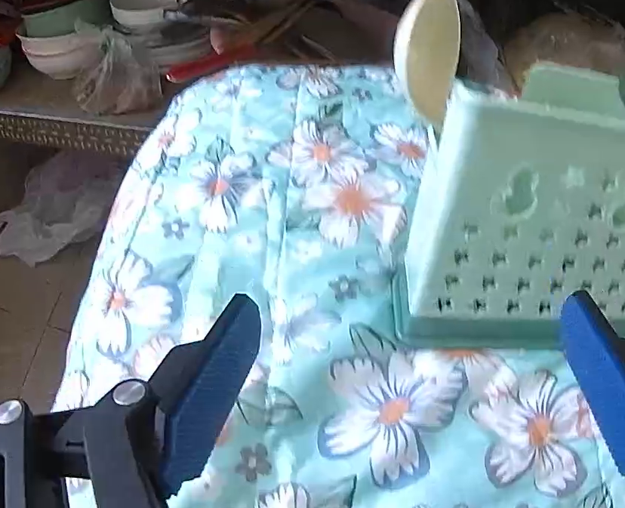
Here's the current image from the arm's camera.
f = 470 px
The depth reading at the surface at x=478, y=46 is 57 centimeters.
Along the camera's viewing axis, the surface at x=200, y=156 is 33 centimeters out.
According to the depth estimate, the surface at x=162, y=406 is 8 centimeters from the camera.
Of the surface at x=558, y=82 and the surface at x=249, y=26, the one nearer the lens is the surface at x=558, y=82.
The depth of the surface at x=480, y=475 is 20 centimeters.
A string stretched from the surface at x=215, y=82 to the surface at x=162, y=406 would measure 35 centimeters.
